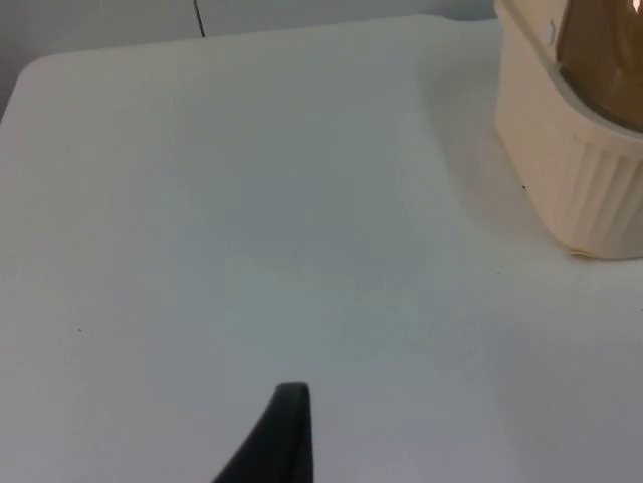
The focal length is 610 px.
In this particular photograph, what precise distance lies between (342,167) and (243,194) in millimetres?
97

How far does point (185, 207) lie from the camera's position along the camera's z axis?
0.562m

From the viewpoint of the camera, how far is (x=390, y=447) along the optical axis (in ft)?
1.325

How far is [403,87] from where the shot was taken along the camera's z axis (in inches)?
26.08

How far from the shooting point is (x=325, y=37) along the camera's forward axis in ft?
2.416

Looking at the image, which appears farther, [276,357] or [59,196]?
[59,196]

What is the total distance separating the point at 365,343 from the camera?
45.6 cm

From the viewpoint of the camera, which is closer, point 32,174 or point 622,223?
point 622,223

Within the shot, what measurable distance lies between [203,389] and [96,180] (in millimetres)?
261

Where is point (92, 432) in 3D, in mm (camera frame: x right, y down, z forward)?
(-158, 122, 423)

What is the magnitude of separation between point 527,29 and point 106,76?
18.32 inches

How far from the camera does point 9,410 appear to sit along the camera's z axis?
17.20 inches

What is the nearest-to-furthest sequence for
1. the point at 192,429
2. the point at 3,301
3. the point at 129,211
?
the point at 192,429 → the point at 3,301 → the point at 129,211

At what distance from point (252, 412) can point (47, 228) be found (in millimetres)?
269

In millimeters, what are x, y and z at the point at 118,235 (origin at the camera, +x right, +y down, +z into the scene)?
(-182, -15, 542)

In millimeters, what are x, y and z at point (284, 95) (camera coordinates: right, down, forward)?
(-44, -170, 665)

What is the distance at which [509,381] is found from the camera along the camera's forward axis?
16.93 inches

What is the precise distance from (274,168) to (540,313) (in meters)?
0.274

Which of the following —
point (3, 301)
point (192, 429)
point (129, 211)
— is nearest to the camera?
point (192, 429)

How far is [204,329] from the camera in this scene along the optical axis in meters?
0.473

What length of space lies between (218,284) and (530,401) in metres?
0.252

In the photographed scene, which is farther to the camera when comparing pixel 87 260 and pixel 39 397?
pixel 87 260

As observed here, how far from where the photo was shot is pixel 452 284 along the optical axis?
487 mm
